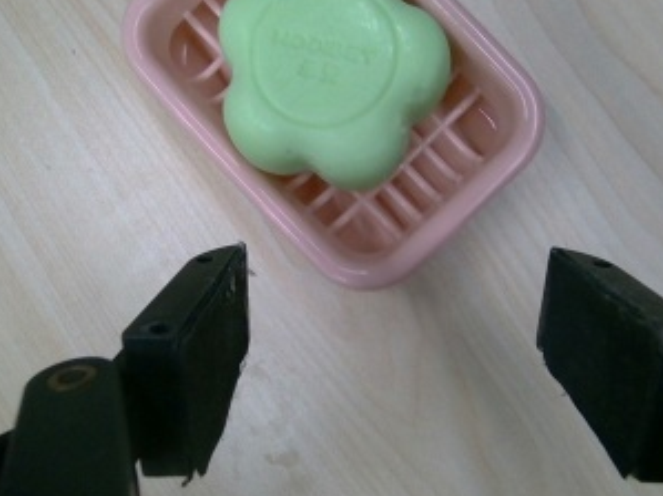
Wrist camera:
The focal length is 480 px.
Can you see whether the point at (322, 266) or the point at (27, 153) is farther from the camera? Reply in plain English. I think the point at (27, 153).
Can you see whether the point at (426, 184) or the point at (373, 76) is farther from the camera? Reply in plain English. I think the point at (426, 184).
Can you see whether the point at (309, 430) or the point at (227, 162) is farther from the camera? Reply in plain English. I think the point at (309, 430).
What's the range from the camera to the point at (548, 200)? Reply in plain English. Close to 166 mm.
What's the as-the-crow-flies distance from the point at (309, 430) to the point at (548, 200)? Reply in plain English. 119 mm or so.
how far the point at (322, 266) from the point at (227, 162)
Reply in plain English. Roughly 43 mm in a straight line.
